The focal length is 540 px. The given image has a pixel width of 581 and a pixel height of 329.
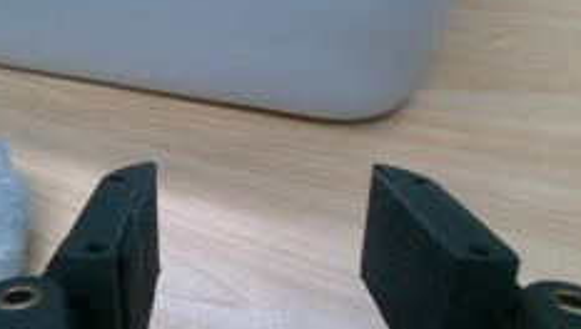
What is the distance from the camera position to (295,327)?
14.6cm

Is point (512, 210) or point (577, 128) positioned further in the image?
point (577, 128)

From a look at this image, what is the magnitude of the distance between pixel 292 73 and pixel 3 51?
131 millimetres

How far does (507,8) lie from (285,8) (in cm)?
13.6

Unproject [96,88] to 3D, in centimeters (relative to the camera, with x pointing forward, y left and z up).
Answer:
(22.1, 8.2, 3.2)

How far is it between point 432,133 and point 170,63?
0.322 feet

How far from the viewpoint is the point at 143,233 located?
3.35 inches

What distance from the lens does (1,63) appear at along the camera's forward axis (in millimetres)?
230

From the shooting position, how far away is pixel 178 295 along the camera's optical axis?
0.501 feet

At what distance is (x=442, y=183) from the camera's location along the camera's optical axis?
184mm

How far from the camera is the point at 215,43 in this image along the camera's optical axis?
0.615 feet

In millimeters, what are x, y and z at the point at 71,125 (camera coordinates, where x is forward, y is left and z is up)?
(205, 87, 15)

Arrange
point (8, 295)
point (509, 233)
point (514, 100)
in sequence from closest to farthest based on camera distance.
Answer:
point (8, 295) → point (509, 233) → point (514, 100)

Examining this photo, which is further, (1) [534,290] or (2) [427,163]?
(2) [427,163]

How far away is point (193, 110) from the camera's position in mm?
211

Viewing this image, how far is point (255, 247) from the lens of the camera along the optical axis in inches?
6.49

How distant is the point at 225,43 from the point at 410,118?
73 millimetres

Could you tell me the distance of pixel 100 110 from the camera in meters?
0.212

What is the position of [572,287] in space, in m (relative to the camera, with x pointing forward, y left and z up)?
(0.075, -0.036, -0.016)

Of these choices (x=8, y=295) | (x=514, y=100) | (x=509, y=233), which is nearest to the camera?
(x=8, y=295)

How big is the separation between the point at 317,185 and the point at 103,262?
4.72 inches

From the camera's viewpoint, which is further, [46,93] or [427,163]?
[46,93]
